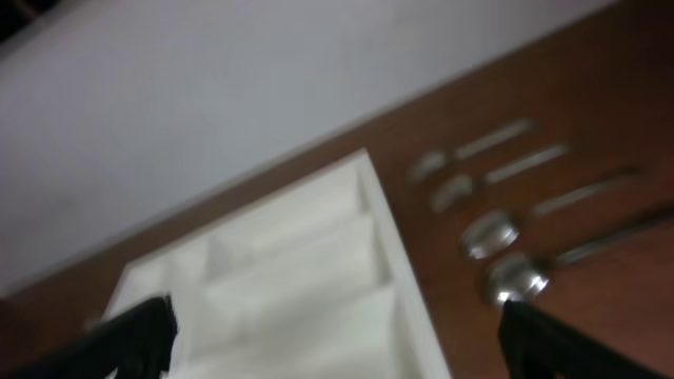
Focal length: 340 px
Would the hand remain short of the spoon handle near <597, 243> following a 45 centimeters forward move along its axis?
Nope.
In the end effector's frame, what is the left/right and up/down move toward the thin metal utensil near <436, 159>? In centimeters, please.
Right 14.0 centimeters, down 9.0 centimeters.
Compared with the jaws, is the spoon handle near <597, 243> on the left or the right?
Right.
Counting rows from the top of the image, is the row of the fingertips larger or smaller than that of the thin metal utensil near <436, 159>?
Larger.
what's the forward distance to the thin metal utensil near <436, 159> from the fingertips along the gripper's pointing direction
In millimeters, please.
379 millimeters.
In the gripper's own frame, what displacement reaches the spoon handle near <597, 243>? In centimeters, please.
Right 23.1 centimeters, down 9.7 centimeters, forward 18.0 centimeters.
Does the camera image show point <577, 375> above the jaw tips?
Nope.
